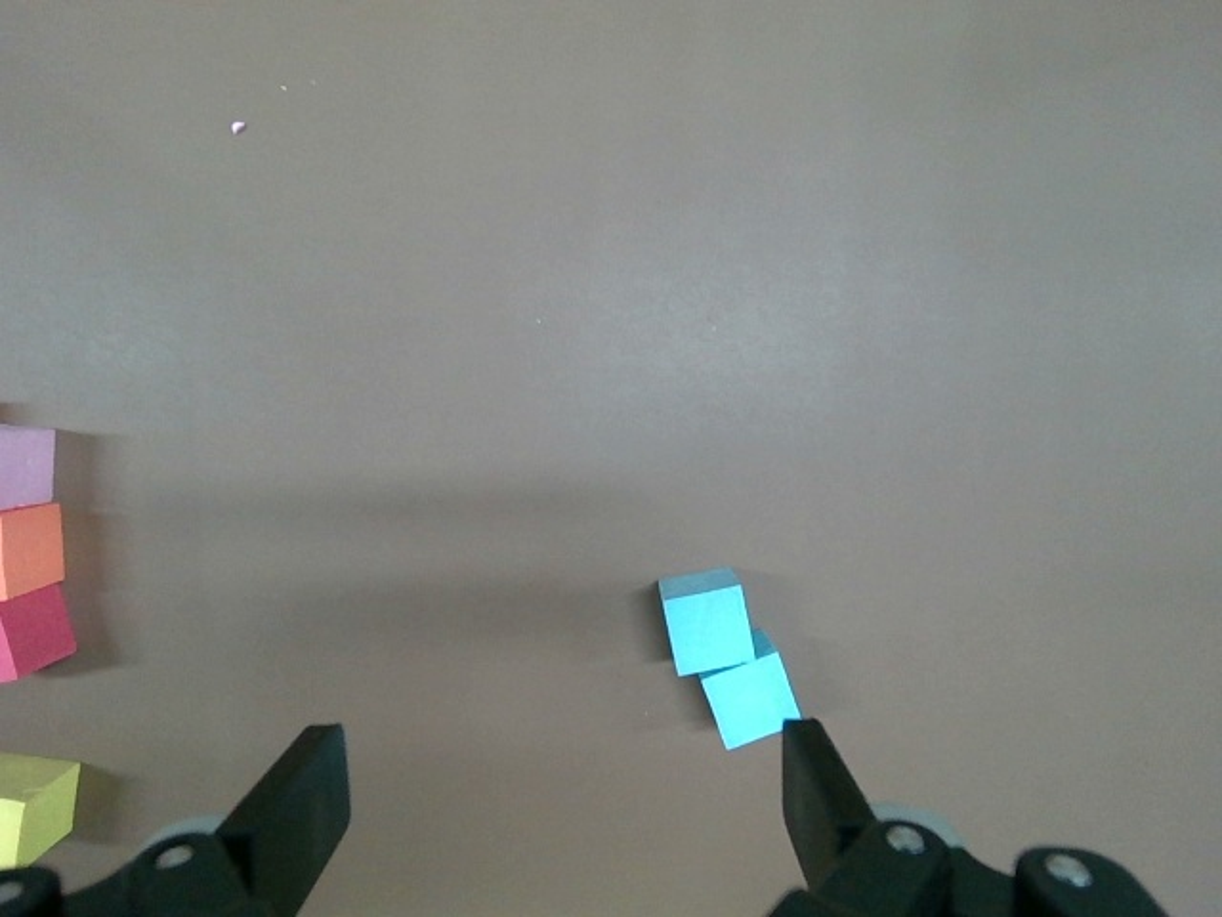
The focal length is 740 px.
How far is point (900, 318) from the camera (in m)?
0.58
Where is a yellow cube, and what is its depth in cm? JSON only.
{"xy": [35, 784], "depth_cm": 57.0}
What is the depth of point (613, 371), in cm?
57.9
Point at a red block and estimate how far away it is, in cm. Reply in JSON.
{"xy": [35, 629], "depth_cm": 55.9}
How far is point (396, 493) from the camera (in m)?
0.59
